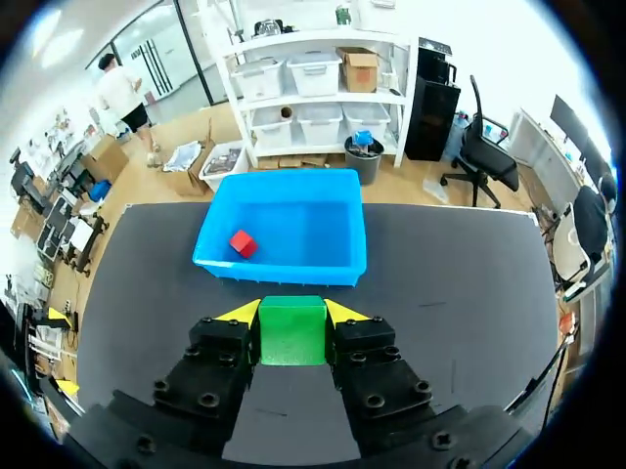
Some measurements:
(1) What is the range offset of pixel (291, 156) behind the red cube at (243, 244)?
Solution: 1.223 m.
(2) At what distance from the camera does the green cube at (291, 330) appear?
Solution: 0.092 m.
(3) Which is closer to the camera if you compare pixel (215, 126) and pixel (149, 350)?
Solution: Pixel (149, 350).
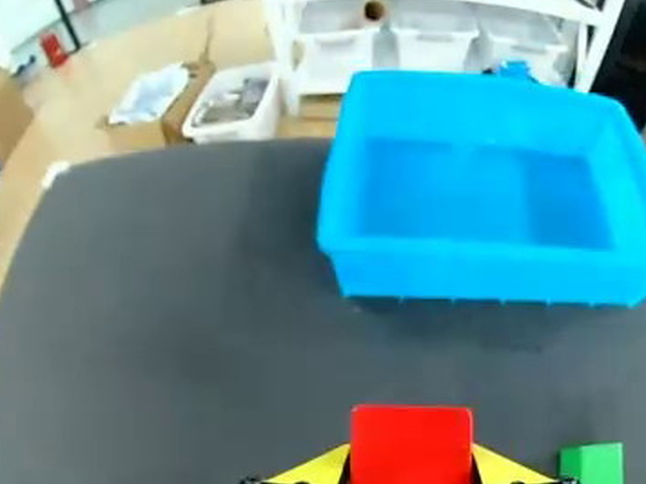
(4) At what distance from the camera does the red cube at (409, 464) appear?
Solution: 0.086 m.
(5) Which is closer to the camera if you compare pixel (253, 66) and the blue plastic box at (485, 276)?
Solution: The blue plastic box at (485, 276).
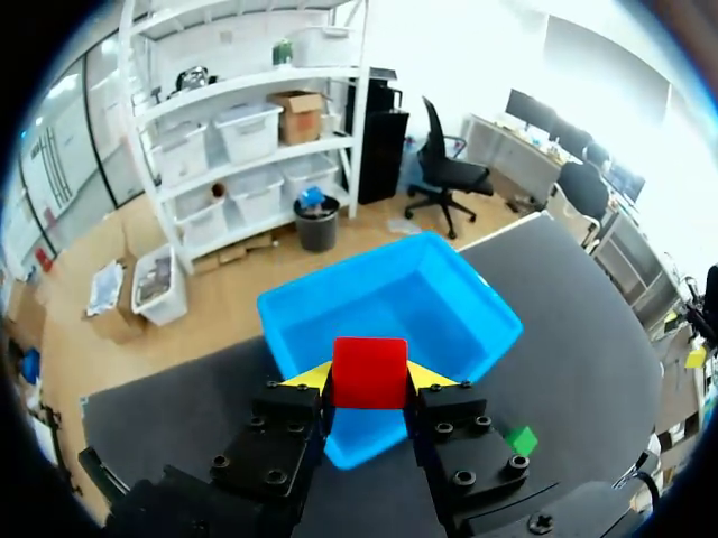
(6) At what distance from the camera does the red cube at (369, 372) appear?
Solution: 0.100 m.
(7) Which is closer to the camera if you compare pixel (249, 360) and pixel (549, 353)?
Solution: Pixel (249, 360).
